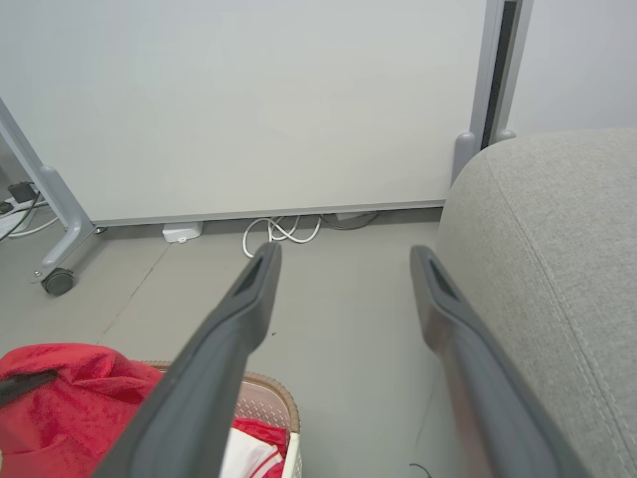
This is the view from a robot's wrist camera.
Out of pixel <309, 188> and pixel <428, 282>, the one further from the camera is pixel <309, 188>.
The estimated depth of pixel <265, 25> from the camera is 55.5 centimeters.
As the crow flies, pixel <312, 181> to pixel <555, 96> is 51.6 centimeters.
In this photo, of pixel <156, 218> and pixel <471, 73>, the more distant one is pixel <156, 218>.
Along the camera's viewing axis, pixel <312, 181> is 74.4 centimeters out.
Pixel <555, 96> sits 56.6 centimeters from the camera.
